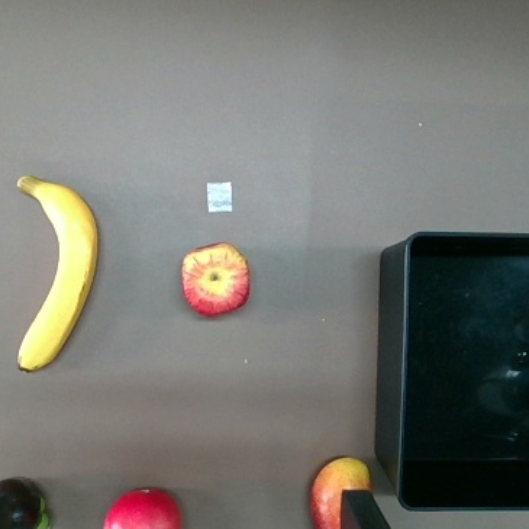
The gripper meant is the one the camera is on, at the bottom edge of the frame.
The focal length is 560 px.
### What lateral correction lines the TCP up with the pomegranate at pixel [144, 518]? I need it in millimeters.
left by 56mm

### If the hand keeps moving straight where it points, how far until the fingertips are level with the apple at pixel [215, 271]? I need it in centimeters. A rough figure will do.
roughly 35cm

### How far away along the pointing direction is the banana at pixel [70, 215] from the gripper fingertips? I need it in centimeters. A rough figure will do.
roughly 38cm

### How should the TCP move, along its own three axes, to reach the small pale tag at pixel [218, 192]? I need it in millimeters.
right by 13mm, then up by 128mm, then forward by 415mm

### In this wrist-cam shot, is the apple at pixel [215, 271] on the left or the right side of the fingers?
right

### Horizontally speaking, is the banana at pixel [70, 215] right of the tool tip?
no

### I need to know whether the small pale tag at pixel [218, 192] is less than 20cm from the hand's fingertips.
no

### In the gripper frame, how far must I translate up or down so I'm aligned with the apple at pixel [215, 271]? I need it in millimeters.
up by 51mm

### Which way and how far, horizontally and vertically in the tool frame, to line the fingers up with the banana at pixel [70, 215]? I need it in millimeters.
left by 128mm, then up by 104mm

